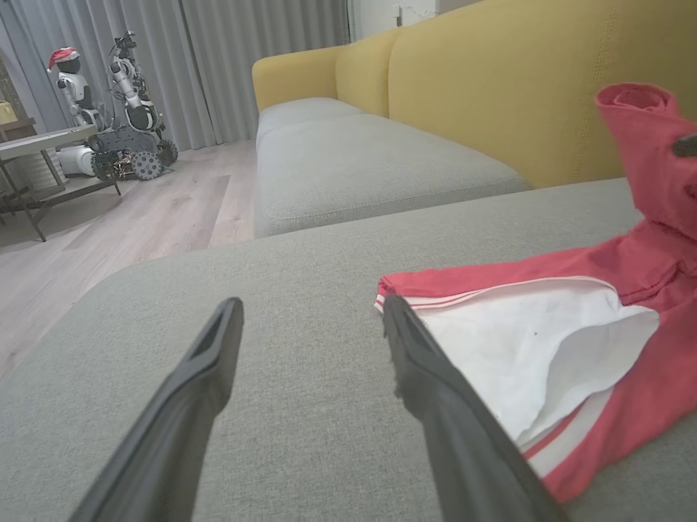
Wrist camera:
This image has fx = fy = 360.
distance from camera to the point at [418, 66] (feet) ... 4.1
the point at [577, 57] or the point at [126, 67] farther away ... point at [126, 67]
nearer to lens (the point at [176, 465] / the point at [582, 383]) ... point at [176, 465]
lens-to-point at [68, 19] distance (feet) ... 9.1
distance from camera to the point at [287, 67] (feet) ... 8.5
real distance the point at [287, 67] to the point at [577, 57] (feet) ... 7.8
